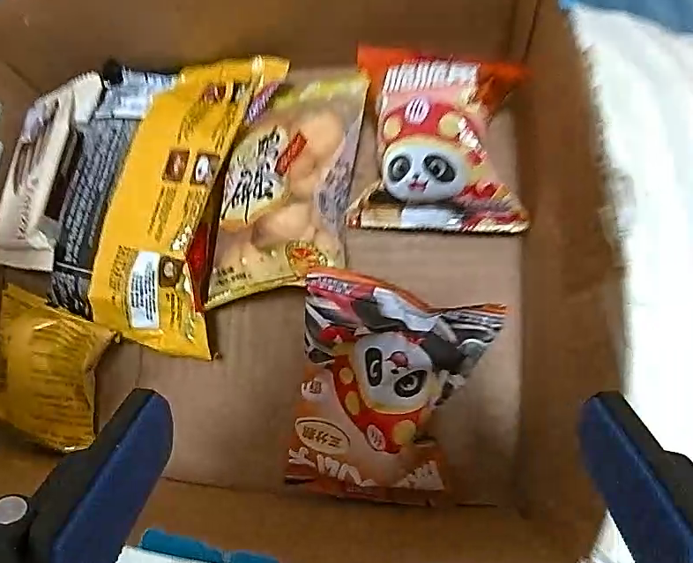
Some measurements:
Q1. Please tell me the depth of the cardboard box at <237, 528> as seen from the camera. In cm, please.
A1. Approximately 18.4 cm.

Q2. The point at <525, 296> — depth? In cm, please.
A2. I'd say 24.7 cm.

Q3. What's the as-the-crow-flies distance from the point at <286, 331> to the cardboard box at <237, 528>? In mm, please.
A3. About 115 mm.

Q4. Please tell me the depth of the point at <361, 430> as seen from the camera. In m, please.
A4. It's about 0.230 m away.

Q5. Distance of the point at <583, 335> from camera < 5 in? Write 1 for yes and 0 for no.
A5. 0

